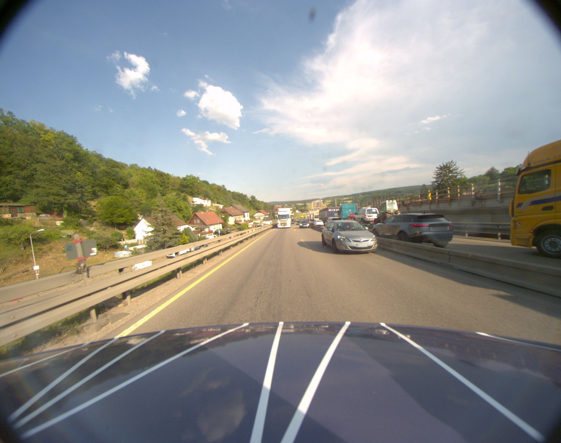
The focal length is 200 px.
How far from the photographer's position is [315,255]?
9244mm

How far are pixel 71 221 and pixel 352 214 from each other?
5811 cm

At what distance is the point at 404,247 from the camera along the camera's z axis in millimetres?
7679

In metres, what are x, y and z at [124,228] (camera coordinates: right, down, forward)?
(-42.84, 1.38, 53.57)

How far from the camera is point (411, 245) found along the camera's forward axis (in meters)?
8.82

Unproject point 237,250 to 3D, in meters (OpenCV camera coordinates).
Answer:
(-2.74, 1.65, 12.13)

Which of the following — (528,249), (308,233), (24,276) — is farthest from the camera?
(24,276)

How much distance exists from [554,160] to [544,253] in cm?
297

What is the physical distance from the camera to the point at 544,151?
652 cm

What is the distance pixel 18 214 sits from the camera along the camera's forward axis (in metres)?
39.7

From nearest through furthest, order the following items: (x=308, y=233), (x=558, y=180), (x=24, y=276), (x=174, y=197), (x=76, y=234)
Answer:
(x=558, y=180) < (x=308, y=233) < (x=24, y=276) < (x=76, y=234) < (x=174, y=197)

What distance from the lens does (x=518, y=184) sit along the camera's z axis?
713 centimetres

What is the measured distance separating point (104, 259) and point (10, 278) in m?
11.4

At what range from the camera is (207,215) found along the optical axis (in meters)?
72.2

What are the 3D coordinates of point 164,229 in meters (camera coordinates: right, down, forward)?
(-24.95, 1.26, 41.86)

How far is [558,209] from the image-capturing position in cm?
614

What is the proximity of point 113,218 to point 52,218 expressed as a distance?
9.94m

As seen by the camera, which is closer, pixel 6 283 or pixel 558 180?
pixel 558 180

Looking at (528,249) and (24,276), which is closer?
(528,249)

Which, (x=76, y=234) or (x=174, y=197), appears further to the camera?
(x=174, y=197)

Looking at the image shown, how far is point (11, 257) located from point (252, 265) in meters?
45.1

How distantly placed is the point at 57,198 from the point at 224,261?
182 ft

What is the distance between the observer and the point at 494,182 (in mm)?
15735
